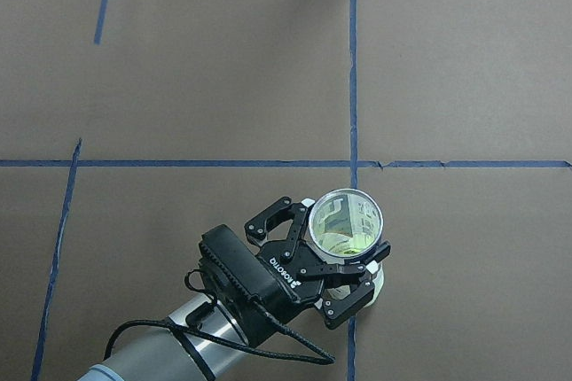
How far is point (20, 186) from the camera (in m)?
0.886
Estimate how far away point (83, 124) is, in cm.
92.2
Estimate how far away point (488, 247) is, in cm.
85.6
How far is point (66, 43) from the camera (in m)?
0.973
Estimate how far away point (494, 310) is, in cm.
82.3
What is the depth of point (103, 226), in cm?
86.0
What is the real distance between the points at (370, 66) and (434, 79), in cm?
10.1
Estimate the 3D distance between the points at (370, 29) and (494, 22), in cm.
19.8
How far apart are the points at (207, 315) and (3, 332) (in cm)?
41.3
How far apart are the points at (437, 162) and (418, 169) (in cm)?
3.0
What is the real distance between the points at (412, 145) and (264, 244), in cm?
35.3
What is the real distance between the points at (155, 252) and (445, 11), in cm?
58.5
